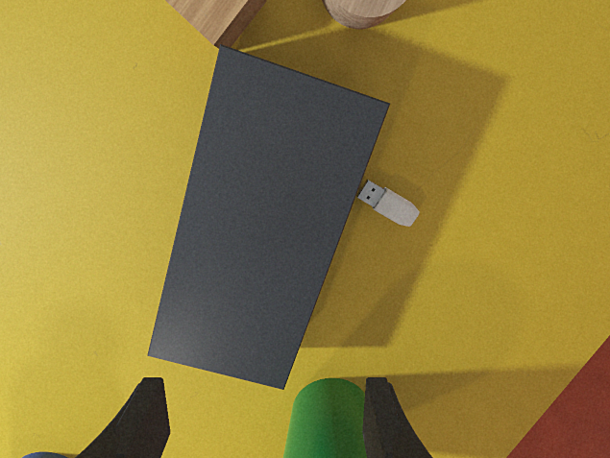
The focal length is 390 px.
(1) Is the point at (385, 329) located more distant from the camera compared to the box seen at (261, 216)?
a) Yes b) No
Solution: a
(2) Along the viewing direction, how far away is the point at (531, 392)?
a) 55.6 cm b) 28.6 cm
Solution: b
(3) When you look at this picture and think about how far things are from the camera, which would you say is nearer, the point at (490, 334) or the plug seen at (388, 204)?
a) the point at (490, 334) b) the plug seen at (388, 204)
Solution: b
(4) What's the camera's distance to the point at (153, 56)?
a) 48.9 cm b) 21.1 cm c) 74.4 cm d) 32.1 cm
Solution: b
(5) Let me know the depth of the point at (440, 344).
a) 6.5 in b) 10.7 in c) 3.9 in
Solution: b
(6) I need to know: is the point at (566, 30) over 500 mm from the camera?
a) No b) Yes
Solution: a
